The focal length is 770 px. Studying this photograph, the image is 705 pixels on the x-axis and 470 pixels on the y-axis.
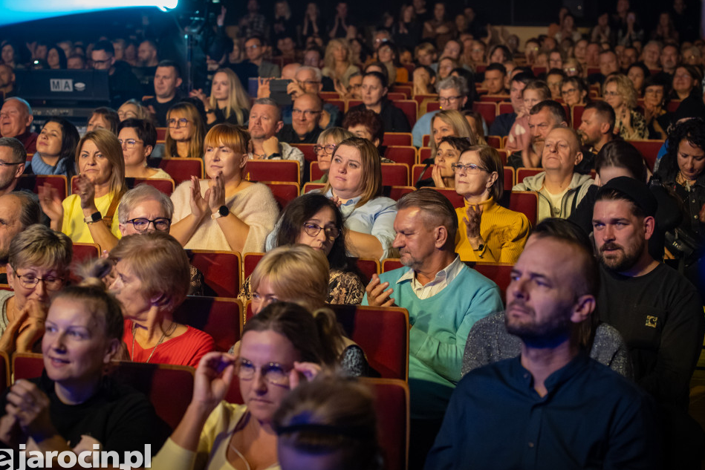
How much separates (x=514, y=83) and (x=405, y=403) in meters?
4.89

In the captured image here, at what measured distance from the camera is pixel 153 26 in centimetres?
1067

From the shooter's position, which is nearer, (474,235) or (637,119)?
(474,235)

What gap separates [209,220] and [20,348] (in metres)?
1.34

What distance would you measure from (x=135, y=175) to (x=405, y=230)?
7.26 ft

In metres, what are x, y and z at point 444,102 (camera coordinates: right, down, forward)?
(0.68, -0.98, 5.63)

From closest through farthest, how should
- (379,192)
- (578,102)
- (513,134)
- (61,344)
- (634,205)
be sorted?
(61,344) → (634,205) → (379,192) → (513,134) → (578,102)

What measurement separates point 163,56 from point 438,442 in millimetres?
8221

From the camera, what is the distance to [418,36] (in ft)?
36.4

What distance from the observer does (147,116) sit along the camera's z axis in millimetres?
5179

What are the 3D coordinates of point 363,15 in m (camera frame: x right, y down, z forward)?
(0.19, -3.72, 13.03)

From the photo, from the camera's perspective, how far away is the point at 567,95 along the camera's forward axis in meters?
6.50

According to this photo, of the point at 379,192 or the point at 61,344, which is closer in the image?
the point at 61,344

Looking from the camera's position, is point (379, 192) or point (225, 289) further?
point (379, 192)

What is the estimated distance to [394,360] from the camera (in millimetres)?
2224

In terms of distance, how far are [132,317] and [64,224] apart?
5.46 feet

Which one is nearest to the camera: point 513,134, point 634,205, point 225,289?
point 634,205

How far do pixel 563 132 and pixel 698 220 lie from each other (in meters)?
0.79

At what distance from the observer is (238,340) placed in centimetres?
238

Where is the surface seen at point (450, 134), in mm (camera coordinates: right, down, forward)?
(570, -588, 4464)

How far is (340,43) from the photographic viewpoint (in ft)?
27.2

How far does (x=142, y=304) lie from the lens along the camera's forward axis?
7.14 feet

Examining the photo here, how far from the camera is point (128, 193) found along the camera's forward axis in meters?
2.93
